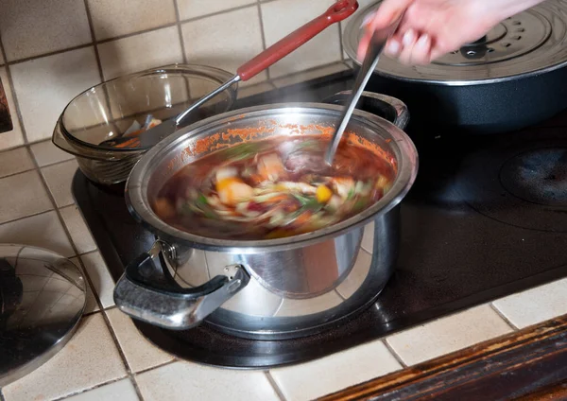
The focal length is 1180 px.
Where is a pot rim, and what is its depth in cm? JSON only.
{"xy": [269, 244], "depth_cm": 88.8}
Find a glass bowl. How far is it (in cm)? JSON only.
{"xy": [133, 110], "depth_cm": 130.9}
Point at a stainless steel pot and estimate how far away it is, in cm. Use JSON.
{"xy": [273, 264], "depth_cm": 91.0}
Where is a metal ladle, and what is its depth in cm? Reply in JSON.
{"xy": [361, 83], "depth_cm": 103.0}
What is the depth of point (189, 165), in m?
1.070
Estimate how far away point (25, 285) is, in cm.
104.4
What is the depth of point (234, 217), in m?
0.993
